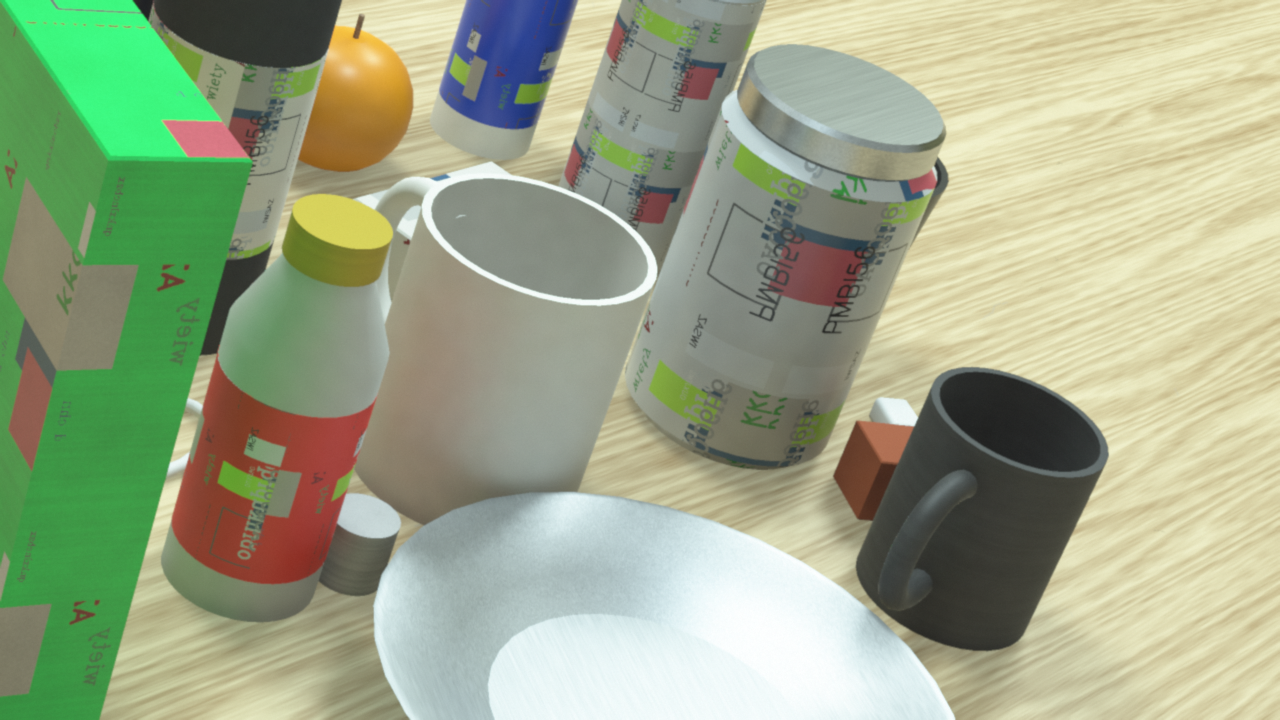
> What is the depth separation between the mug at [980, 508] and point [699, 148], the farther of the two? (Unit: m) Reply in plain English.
From the viewpoint, point [699, 148] is farther than the mug at [980, 508] by approximately 0.149m.
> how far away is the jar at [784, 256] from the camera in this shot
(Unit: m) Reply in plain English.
The depth at the jar at [784, 256] is 0.945m.
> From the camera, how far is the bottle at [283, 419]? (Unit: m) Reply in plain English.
The camera sees the bottle at [283, 419] at a depth of 0.789m.
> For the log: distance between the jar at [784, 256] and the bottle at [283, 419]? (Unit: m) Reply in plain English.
Measured point to point, the jar at [784, 256] and the bottle at [283, 419] are 0.226m apart.
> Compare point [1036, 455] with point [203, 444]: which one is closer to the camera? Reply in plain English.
Of the two, point [1036, 455] and point [203, 444], the one nearest the camera is point [203, 444].
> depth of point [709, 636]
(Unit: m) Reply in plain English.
From the viewpoint of this photo, point [709, 636] is 0.889m away.
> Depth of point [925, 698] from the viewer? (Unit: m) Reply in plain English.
Point [925, 698] has a depth from the camera of 0.868m.
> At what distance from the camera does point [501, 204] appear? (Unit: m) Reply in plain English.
The depth at point [501, 204] is 0.923m.
